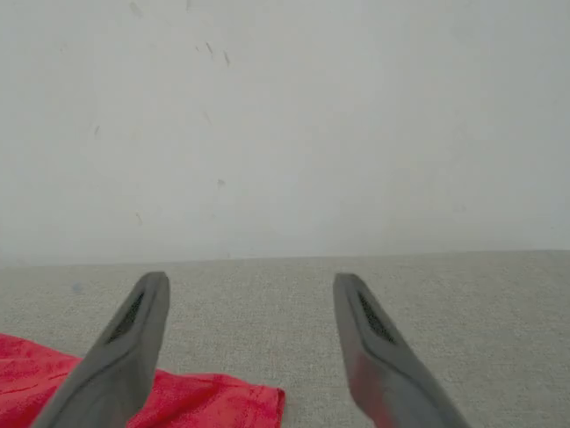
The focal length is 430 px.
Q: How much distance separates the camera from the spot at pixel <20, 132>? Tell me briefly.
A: Roughly 56.5 centimetres.
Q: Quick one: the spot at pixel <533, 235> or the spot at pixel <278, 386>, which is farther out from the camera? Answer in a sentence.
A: The spot at pixel <533, 235> is more distant.
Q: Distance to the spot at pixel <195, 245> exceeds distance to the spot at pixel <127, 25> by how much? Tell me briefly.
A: About 9.8 centimetres.
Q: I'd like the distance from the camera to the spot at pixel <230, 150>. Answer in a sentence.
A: The camera is 56.0 centimetres from the spot at pixel <230, 150>.
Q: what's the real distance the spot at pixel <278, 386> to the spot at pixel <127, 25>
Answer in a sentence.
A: I get 44.4 centimetres.
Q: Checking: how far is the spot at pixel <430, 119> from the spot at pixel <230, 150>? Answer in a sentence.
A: The distance is about 24.3 centimetres.
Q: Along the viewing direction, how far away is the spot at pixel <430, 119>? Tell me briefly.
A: Maybe 53.3 centimetres.
